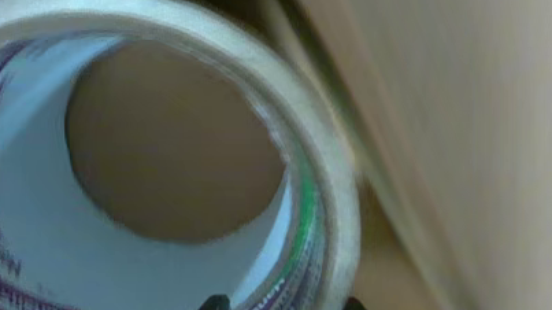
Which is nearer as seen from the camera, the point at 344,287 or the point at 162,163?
the point at 344,287

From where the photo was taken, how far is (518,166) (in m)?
0.155

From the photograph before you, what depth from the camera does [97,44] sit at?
142 mm

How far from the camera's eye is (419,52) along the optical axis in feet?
0.476

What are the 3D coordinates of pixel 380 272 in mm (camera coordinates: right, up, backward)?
(39, -44, -166)

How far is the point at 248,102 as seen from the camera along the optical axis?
5.90 inches

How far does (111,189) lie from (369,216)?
9.2cm

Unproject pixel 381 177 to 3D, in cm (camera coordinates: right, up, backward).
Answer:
(3.7, -0.8, -15.6)

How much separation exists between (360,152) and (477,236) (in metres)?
0.055

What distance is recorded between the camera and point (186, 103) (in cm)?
15.0

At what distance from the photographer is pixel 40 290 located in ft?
0.431

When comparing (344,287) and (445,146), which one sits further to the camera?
(445,146)

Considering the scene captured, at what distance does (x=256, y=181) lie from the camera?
157mm

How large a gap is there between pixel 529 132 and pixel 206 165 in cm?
11.3

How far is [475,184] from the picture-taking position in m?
0.157

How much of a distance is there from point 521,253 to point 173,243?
5.08 inches

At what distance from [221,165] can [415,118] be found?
6.9 centimetres

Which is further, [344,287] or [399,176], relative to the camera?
[399,176]

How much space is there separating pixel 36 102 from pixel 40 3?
0.204ft

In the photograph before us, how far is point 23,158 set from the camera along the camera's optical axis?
139 millimetres

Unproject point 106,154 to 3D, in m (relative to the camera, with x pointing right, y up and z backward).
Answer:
(-0.059, 0.000, -0.155)
